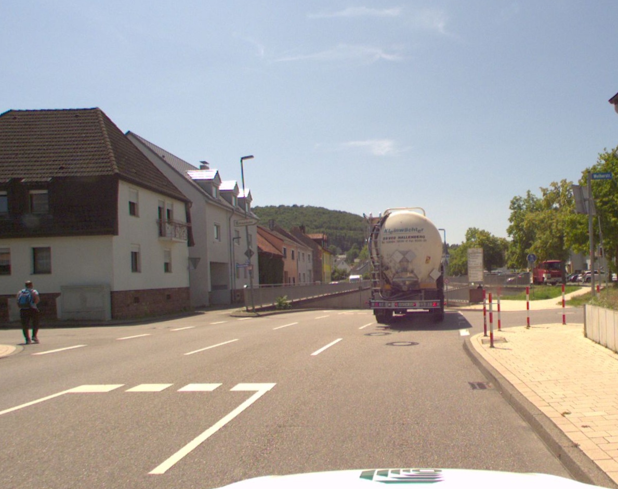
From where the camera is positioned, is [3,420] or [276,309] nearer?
[3,420]

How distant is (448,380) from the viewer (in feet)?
23.9

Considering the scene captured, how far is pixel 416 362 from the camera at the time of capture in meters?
8.93

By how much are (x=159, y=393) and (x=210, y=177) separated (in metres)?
33.8

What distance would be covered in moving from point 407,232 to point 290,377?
8818 mm

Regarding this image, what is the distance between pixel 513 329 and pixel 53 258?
859 inches

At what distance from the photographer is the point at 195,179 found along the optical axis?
4001 cm

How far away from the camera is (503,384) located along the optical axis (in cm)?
627

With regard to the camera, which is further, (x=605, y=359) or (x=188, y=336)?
(x=188, y=336)

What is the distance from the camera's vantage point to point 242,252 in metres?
46.2

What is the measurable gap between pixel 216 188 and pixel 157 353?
98.4 ft

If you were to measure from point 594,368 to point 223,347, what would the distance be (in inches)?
328

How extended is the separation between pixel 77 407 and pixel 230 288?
35890mm

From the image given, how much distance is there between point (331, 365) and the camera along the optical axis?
900 centimetres

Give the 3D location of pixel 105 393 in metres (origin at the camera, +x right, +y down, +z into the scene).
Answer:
(-2.74, 2.06, 7.47)

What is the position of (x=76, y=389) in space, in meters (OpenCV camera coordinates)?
(-3.29, 2.11, 7.90)

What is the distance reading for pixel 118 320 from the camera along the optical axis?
25539 millimetres

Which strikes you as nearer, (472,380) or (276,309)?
(472,380)

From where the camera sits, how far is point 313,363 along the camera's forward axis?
9368 millimetres

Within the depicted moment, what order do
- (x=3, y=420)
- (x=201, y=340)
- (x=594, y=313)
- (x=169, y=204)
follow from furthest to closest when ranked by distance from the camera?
(x=169, y=204) → (x=201, y=340) → (x=594, y=313) → (x=3, y=420)

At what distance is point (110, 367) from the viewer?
10089mm

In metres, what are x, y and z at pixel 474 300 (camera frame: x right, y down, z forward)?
(10.90, 3.59, 31.36)

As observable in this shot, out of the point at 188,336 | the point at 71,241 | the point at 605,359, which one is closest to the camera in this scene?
the point at 605,359
